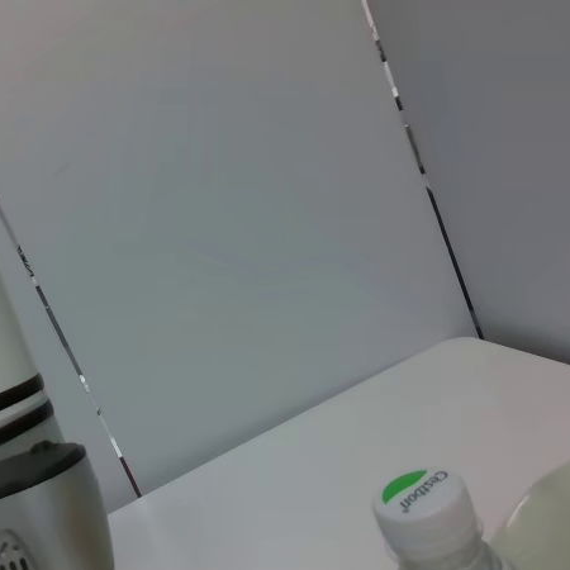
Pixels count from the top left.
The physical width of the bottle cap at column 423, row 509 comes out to 0.030 metres.
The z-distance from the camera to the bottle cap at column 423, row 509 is 0.255 metres.
